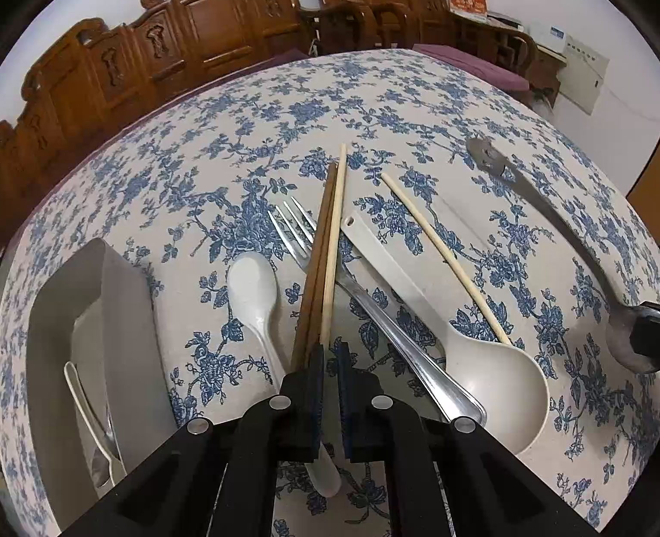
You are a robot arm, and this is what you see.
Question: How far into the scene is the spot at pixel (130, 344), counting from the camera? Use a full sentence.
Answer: The camera depth at the spot at pixel (130, 344) is 115 millimeters.

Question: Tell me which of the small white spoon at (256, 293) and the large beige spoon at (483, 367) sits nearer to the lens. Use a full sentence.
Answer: Out of the small white spoon at (256, 293) and the large beige spoon at (483, 367), closest to the camera is the large beige spoon.

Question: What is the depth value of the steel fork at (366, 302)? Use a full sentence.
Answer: Relative to the camera, the steel fork at (366, 302) sits at a depth of 149 millimeters.

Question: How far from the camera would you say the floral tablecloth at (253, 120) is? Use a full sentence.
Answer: The estimated depth of the floral tablecloth at (253, 120) from the camera is 283 millimeters.

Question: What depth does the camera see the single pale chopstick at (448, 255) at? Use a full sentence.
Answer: The distance from the camera to the single pale chopstick at (448, 255) comes out to 155 millimeters.

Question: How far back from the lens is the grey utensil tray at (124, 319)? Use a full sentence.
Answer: As far as I can tell, the grey utensil tray at (124, 319) is 119 millimeters from the camera.

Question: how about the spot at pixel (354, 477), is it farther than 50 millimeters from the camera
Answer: Yes.

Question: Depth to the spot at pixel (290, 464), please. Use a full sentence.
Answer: The depth of the spot at pixel (290, 464) is 107 millimeters.

